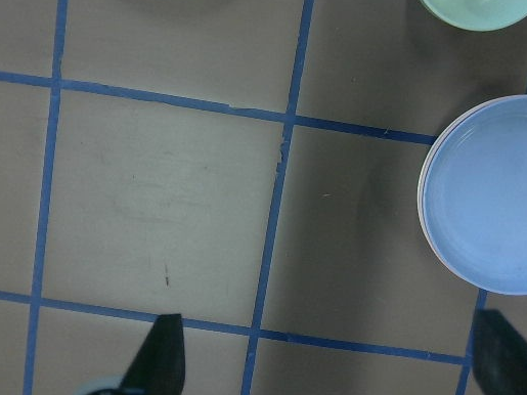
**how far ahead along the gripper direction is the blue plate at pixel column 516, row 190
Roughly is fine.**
34 centimetres

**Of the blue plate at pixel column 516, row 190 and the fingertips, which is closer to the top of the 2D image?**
the blue plate at pixel column 516, row 190

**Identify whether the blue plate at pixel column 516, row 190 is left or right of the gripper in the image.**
right

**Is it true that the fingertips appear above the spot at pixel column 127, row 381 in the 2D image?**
yes

